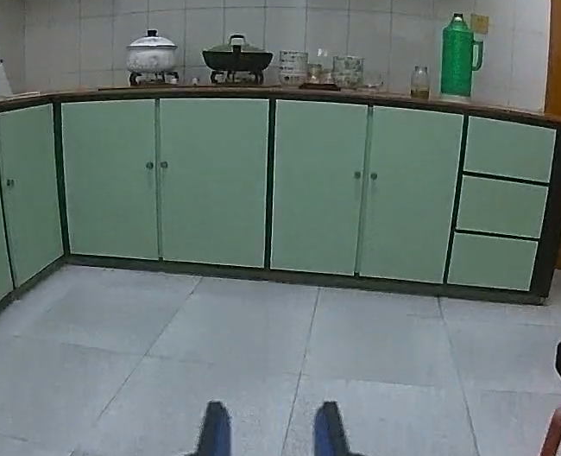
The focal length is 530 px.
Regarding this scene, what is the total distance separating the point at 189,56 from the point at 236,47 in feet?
1.619

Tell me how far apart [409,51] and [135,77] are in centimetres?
125.5

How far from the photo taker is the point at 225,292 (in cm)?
205.5

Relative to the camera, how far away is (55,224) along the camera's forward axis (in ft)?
7.196

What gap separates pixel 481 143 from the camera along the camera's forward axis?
1.892 metres

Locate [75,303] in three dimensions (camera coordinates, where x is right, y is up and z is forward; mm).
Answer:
(-782, -275, 1904)

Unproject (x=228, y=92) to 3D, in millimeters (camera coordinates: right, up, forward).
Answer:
(-198, 524, 1999)

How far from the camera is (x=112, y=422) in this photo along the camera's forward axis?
1.241 m

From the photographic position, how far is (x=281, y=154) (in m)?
2.035

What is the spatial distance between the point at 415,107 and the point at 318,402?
1128 mm

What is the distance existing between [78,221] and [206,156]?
681mm

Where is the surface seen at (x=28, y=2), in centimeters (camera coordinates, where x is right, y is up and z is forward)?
(-136.9, 129.1, 252.1)

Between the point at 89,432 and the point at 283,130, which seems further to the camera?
the point at 283,130

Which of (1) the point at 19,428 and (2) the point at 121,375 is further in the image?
(2) the point at 121,375

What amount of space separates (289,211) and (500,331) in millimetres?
932

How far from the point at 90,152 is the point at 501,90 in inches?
74.67

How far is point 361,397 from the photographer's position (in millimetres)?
1405

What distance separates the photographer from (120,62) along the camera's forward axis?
2556 mm

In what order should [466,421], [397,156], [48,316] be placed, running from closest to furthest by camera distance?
1. [466,421]
2. [48,316]
3. [397,156]

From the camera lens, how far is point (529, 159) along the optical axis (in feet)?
6.147

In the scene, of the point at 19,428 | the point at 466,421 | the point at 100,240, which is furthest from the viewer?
the point at 100,240

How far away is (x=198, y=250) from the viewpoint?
87.08 inches

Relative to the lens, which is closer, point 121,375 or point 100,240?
point 121,375
